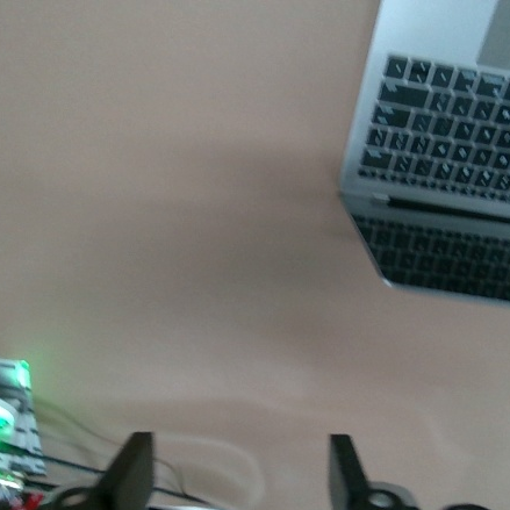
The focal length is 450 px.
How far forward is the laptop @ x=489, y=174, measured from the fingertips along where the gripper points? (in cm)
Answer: 24.9 cm along the approach axis.
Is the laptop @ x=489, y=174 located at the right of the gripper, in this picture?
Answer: Yes.
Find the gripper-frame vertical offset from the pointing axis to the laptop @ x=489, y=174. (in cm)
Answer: Go 13.8 cm up.
